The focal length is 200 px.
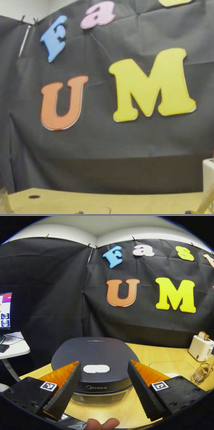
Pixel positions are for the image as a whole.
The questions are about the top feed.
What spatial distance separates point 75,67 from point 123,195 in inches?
31.45

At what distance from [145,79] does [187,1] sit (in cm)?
53.4

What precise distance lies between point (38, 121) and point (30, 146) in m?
0.17

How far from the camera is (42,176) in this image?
106.4cm

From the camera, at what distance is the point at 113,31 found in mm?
1031

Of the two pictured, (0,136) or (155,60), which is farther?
(0,136)

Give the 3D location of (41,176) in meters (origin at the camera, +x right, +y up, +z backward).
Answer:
(-0.395, -0.439, -1.070)

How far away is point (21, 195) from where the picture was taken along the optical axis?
85.8cm

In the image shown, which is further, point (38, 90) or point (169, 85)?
point (38, 90)

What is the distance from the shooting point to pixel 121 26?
39.83 inches

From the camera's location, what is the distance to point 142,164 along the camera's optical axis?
76.9cm

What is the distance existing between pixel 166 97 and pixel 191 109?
0.376ft

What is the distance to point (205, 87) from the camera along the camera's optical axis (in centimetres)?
69.2

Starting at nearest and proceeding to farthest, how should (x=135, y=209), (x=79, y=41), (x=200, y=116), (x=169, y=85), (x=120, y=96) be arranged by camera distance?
(x=135, y=209) < (x=200, y=116) < (x=169, y=85) < (x=120, y=96) < (x=79, y=41)

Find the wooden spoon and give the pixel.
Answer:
(209, 200)

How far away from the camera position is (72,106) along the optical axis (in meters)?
1.04

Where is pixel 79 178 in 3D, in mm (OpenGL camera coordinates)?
(-142, -387, -925)

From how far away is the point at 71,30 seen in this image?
122.5cm
